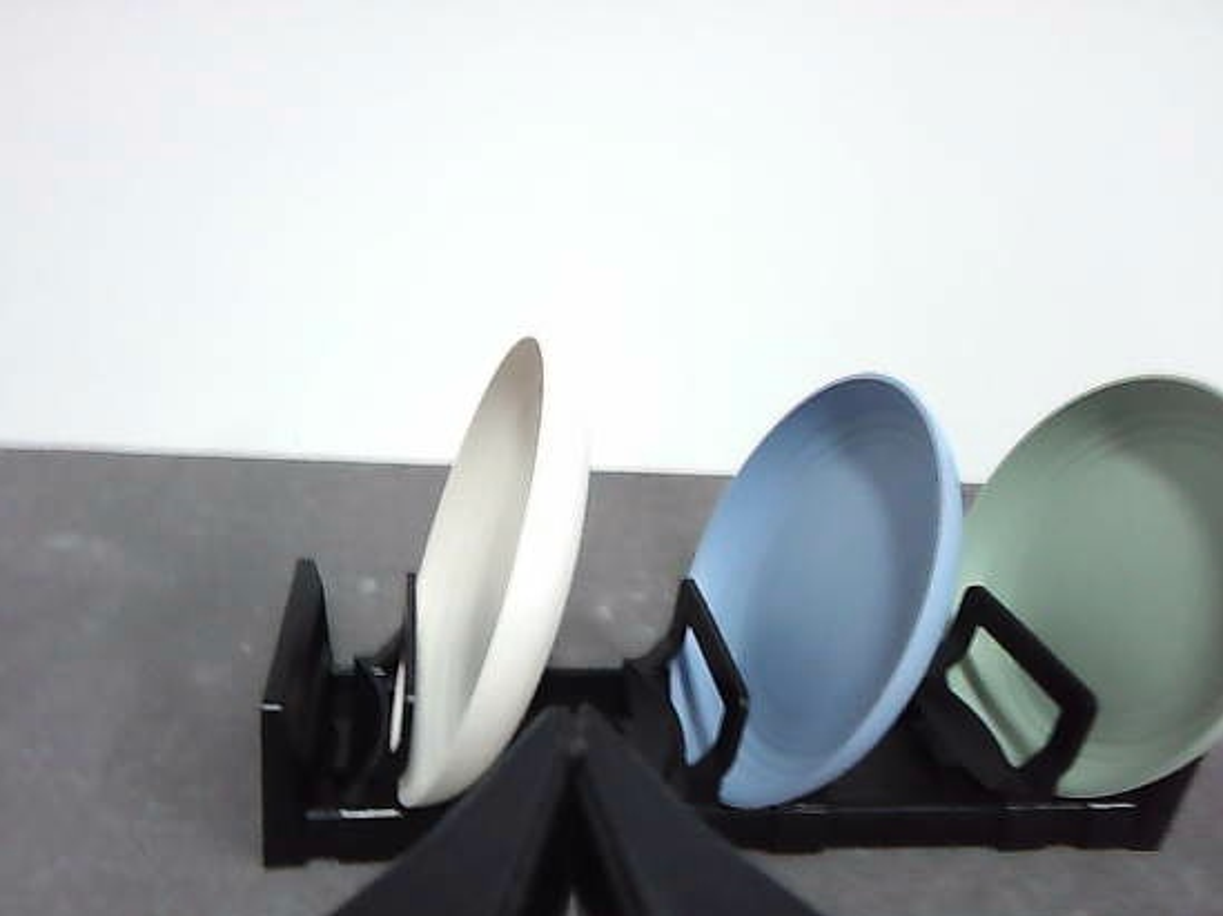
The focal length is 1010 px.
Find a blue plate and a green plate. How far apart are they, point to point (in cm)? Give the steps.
Blue plate: pixel (827, 558), depth ≈ 47.2 cm
Green plate: pixel (1114, 529), depth ≈ 49.5 cm
Difference across the image ≈ 14.6 cm
Depth difference = 49.5 - 47.2 = 2.3 cm
Total distance = sqrt(difference across the image^2 + depth difference^2) = sqrt(14.6^2 + 2.3^2) = 14.8 cm
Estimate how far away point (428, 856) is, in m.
0.09
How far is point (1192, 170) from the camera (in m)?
0.76
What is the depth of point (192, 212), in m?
0.70
